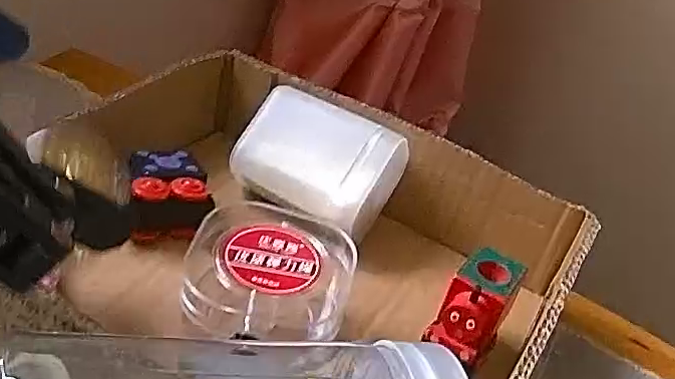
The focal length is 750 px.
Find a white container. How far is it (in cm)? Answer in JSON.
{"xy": [307, 153], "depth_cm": 41.3}
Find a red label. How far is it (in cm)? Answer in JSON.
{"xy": [268, 257], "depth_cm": 33.1}
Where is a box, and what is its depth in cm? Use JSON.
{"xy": [451, 203], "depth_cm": 42.8}
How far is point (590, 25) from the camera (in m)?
0.938
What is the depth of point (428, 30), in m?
0.831
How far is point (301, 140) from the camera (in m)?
0.417
